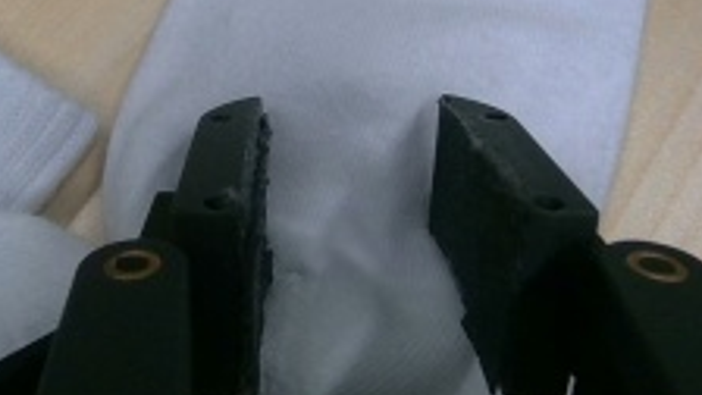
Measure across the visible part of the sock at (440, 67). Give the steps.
Actual size ≈ 8.3 cm
Edge pixels: (169, 3), (624, 111)
Apparent size = √((624 − 169)² + (111 − 3)²) = 468 px
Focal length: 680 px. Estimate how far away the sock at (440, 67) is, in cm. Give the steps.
Depth = focal length × actual size / apparent size = 680 × 8.3 / 468 = 12.1 cm
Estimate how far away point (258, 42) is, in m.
0.109
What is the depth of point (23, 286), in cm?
9.4
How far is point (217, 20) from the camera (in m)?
0.112
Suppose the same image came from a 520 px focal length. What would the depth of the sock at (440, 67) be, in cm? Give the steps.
Depth = focal length × actual size / apparent size = 520 × 8.3 / 468 = 9.2 cm
